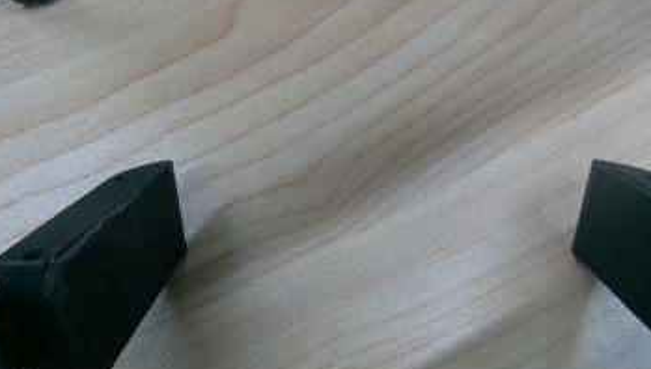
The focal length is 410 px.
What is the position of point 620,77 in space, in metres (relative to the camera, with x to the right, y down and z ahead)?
(0.092, -0.034, 0.120)

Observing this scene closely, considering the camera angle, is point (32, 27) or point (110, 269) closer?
point (110, 269)

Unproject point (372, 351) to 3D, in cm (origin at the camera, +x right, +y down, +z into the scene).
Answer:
(1.1, 3.9, 9.4)

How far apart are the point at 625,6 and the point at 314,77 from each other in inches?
4.34

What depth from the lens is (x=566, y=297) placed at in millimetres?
97

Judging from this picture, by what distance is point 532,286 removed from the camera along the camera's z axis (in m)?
0.098

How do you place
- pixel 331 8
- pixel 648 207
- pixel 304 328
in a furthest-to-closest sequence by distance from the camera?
pixel 331 8
pixel 304 328
pixel 648 207

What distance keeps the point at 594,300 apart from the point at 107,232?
0.353 ft

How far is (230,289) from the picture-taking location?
101 millimetres

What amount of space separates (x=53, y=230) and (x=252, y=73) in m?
0.075

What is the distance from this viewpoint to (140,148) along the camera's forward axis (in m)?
0.118

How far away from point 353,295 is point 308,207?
0.083ft

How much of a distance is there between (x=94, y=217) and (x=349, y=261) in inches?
2.25

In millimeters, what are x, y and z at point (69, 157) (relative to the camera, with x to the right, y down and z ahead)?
(-72, -8, 117)

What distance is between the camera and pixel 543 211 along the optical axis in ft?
0.345

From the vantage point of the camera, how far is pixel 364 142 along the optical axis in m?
0.115

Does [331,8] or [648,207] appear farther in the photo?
[331,8]

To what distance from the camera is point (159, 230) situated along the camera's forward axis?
8.4cm

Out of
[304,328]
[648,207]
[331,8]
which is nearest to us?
[648,207]

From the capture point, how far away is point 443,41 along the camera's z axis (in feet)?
0.420

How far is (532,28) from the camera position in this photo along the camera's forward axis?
0.422ft

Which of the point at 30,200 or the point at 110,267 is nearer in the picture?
the point at 110,267

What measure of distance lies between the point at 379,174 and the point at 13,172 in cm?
10.2
